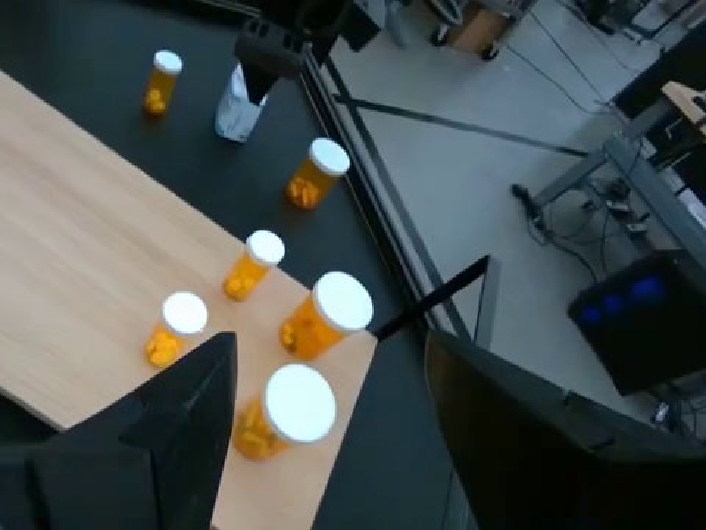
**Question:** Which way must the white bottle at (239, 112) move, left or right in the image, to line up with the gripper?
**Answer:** Right.

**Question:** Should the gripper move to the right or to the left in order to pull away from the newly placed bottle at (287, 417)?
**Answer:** Right.

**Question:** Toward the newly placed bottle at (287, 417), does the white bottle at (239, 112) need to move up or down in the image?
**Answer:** Down.

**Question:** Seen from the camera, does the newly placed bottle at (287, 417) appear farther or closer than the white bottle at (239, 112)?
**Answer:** Closer.

